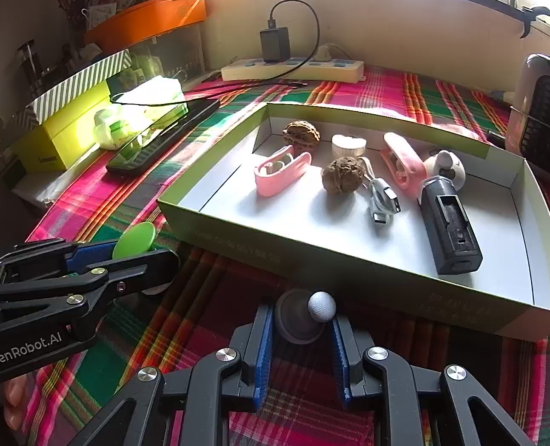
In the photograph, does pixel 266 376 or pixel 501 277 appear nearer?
pixel 266 376

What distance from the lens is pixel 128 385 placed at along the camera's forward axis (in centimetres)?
5.9

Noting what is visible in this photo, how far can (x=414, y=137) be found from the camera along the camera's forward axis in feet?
0.603

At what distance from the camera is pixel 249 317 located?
0.129 m

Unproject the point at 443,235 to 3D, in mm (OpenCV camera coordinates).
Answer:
(92, 6, 122)

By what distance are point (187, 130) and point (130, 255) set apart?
0.209 metres

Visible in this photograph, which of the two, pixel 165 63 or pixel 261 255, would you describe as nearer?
pixel 261 255

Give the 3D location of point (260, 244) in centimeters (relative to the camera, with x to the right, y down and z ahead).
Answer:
(-0.7, 1.0, 12.4)

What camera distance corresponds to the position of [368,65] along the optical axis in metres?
0.436

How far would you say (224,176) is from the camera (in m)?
0.202

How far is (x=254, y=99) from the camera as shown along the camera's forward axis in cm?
33.9

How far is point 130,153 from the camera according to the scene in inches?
11.62

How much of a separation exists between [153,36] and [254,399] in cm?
55.4

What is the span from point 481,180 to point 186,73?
0.582 metres

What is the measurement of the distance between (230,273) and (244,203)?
0.057 m

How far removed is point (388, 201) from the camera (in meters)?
0.149

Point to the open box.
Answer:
(533, 217)

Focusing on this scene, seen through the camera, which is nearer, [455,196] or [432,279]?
[432,279]
